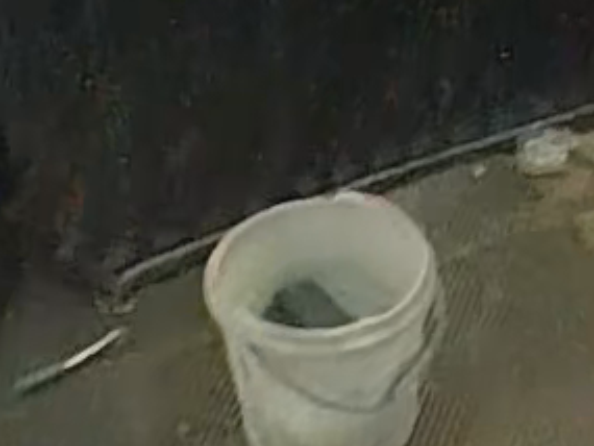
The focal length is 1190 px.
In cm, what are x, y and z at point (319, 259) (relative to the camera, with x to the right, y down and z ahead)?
(3.3, 5.3, 169.7)

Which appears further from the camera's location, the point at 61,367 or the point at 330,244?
the point at 61,367

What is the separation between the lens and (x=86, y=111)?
199.5 cm

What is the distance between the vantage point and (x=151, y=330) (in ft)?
6.262

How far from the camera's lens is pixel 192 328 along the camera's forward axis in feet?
6.086

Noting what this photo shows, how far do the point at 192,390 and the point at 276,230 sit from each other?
295 mm

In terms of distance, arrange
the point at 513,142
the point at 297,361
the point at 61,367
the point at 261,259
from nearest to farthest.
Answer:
the point at 297,361 → the point at 261,259 → the point at 61,367 → the point at 513,142

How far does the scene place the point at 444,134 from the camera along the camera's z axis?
217.9 cm

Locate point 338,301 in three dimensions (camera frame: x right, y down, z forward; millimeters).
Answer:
(60, 113, 1710)

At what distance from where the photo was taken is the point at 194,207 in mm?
2134

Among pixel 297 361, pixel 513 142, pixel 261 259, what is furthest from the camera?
pixel 513 142

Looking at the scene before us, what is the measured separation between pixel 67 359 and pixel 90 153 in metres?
0.354

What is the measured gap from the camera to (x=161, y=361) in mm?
1847

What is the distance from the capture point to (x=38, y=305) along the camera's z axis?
1982 millimetres

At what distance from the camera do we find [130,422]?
1.801 m

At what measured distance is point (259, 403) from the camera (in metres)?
1.580

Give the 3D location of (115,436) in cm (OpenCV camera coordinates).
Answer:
(-27.5, 32.4, 179.6)

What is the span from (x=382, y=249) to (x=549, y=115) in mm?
695

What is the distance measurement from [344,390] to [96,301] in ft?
1.933

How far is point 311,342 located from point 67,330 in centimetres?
59.7

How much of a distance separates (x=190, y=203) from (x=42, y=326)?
0.356m

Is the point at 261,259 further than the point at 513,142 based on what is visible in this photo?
No

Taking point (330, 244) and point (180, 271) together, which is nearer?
point (330, 244)
